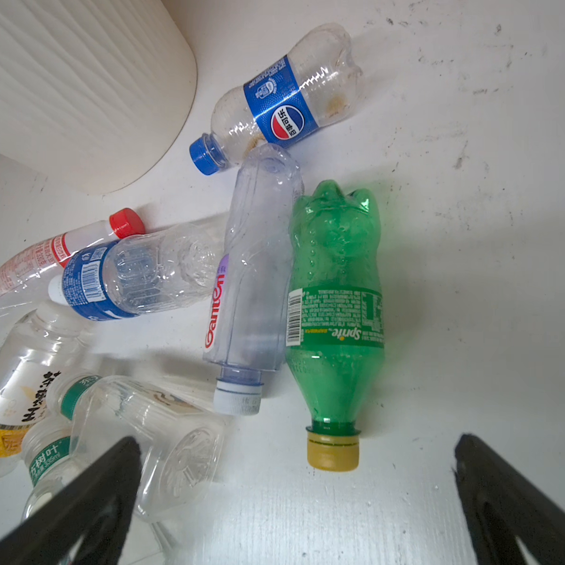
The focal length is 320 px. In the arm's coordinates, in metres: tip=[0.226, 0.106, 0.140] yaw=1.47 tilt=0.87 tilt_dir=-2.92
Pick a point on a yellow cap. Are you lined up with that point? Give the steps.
Yellow cap: at (333, 452)
Going straight down, the gripper lands at: (355, 425)
Offset right in the picture ≈ -0.011 m
Offset up in the picture ≈ -0.012 m
Picture right, in the arm's axes = (cos(yaw), sin(yaw)) = (cos(1.47), sin(1.47)) = (0.101, 0.995)
Picture up, in the arm's axes = (-sin(yaw), cos(yaw)) = (-0.995, 0.101)
Move = offset right × picture right + offset up × picture up = -0.011 × (0.101, 0.995) + (-0.012) × (-0.995, 0.101) = (0.011, -0.012) m
New position = tip + move = (0.226, 0.106) + (0.011, -0.012) = (0.237, 0.094) m
Length of the move = √(0.011² + (-0.012)²) = 0.016 m
Lined up (within 0.02 m)? 0.016 < 0.02, so yes
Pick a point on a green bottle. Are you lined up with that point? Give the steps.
Green bottle: at (336, 342)
Going straight down, the gripper lands at: (355, 425)
Offset right in the picture ≈ -0.002 m
Offset up in the picture ≈ 0.041 m
Picture right, in the arm's axes = (cos(yaw), sin(yaw)) = (cos(1.47), sin(1.47)) = (0.101, 0.995)
Picture up, in the arm's axes = (-sin(yaw), cos(yaw)) = (-0.995, 0.101)
Move = offset right × picture right + offset up × picture up = -0.002 × (0.101, 0.995) + 0.041 × (-0.995, 0.101) = (-0.041, 0.002) m
New position = tip + move = (0.226, 0.106) + (-0.041, 0.002) = (0.185, 0.108) m
Length of the move = √((-0.041)² + 0.002²) = 0.041 m
Lined up (within 0.02 m)? 0.041 ≥ 0.02, so no
